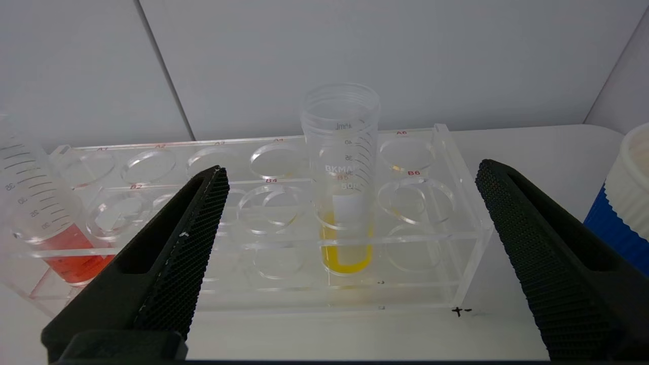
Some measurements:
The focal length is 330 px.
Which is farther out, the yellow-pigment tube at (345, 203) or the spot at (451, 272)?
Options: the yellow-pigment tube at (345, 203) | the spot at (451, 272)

the spot at (451, 272)

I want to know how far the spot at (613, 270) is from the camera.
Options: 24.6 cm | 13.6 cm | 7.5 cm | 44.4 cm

7.5 cm

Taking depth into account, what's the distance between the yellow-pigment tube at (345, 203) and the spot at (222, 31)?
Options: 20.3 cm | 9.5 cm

20.3 cm

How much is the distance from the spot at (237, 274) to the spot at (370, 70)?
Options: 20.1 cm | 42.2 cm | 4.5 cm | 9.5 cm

20.1 cm

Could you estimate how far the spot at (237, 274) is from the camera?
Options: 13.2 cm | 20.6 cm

20.6 cm

